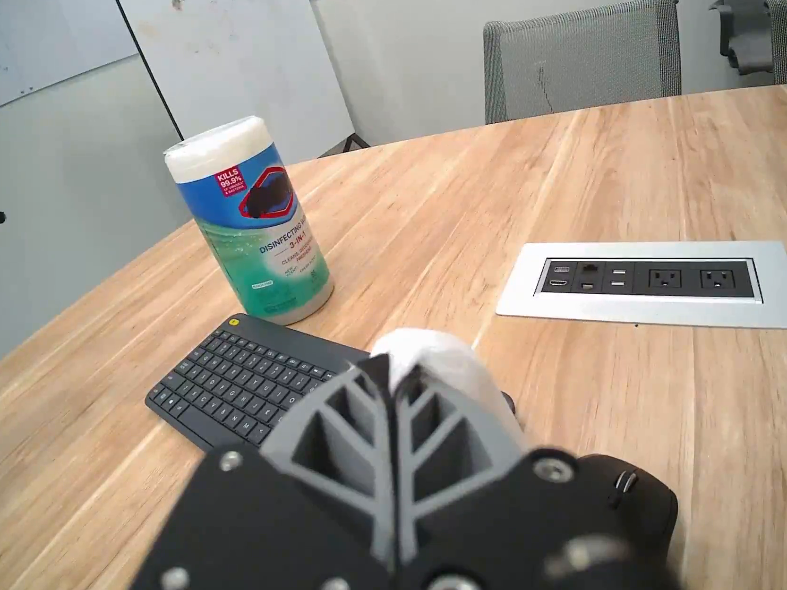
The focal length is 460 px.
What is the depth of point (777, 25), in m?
0.679
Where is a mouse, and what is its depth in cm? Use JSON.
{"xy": [645, 503], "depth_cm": 21.2}
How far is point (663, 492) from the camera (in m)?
0.218
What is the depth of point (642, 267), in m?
0.409
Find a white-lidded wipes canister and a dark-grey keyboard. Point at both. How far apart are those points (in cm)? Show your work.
White-lidded wipes canister: at (229, 171), depth ≈ 42.4 cm
Dark-grey keyboard: at (229, 392), depth ≈ 40.3 cm
Offset in the image plane ≈ 20.2 cm
Depth offset = 42.4 - 40.3 = 2.1 cm
Distance = √(offset in the image plane² + depth offset²) = √(20.2² + 2.1²) = 20.3 cm
